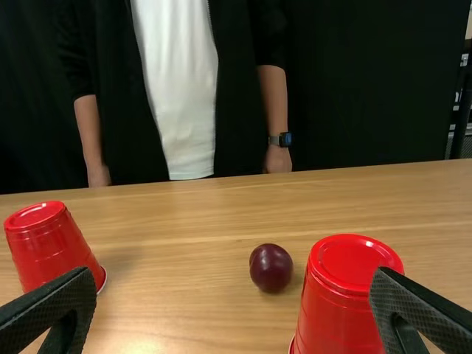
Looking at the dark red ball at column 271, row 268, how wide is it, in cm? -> The dark red ball at column 271, row 268 is roughly 4.9 cm across.
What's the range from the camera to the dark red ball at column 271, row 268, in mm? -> In this image, the depth of the dark red ball at column 271, row 268 is roughly 315 mm.
